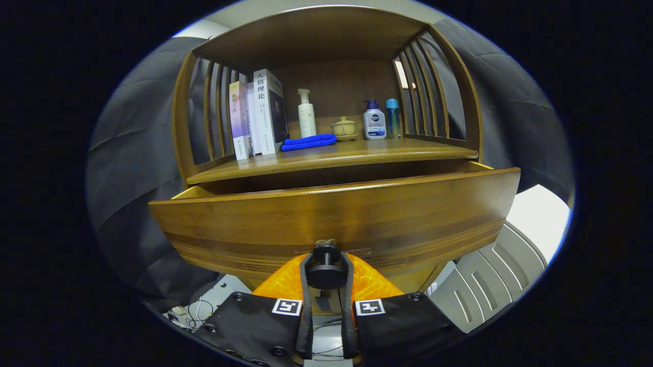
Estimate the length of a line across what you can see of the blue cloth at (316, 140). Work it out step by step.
True size ≈ 13.0 cm
Endpoints: (281, 145), (336, 138)
Apparent size = sqrt((336 - 281)^2 + (145 - 138)^2) = 55 px
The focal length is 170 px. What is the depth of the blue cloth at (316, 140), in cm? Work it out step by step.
Distance = focal length * true size / apparent size = 170 * 13.0 / 55 = 40.2 cm
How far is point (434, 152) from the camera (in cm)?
20.5
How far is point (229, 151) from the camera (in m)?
0.373
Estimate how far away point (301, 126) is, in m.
0.419
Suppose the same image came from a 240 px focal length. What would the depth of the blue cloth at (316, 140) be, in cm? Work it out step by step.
Distance = focal length * true size / apparent size = 240 * 13.0 / 55 = 56.7 cm
